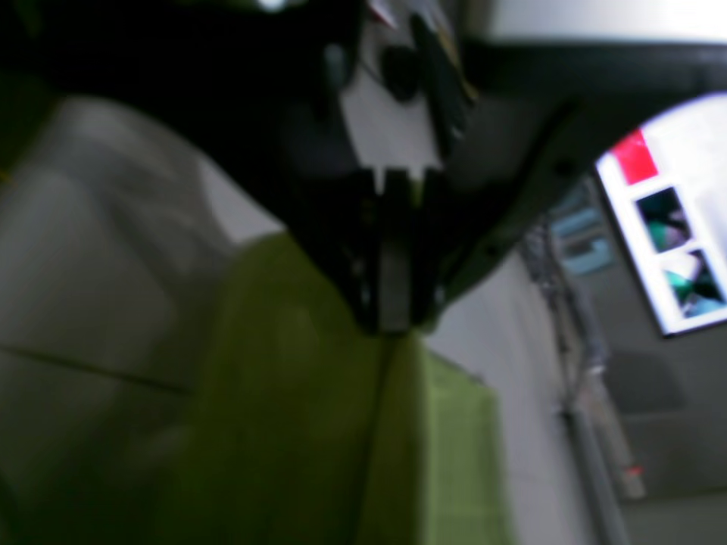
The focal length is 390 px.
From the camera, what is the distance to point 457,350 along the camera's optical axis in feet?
1.169

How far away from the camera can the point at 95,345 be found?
0.126 meters

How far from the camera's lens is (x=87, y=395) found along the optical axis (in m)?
0.121

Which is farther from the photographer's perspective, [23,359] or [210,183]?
[210,183]

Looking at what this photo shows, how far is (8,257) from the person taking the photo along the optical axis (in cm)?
11.7

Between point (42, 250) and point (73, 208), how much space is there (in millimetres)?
17

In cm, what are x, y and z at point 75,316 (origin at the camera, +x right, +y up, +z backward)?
(-8.1, -1.2, -12.5)

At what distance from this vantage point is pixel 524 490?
365 mm

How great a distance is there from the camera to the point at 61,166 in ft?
0.447

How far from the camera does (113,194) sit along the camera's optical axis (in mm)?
147

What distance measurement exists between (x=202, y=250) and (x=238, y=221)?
1.04 inches

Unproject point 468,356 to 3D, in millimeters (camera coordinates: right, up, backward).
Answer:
(103, -85, -375)

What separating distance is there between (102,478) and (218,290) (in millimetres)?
67

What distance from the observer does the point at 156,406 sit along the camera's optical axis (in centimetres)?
13.1

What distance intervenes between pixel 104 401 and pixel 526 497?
370 millimetres

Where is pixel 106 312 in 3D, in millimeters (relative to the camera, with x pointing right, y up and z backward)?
(-77, -12, -131)

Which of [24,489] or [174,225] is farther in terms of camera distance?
[174,225]

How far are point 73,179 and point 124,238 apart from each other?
0.022 m

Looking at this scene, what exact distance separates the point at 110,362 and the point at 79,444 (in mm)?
22

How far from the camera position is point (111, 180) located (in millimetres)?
148
